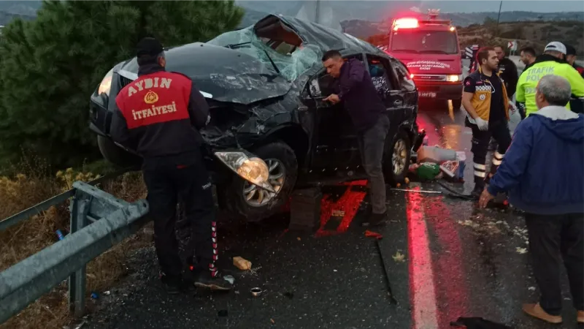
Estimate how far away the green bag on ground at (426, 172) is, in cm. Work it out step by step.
Opposite edges: (415, 171), (440, 171)
Actual size: about 34.6 cm
Size in the image = 440 - 415 = 25 px
Focal length: about 500 px
Distance from the camera = focal length * actual size / size in the image = 500 * 34.6 / 25 = 692.0 cm
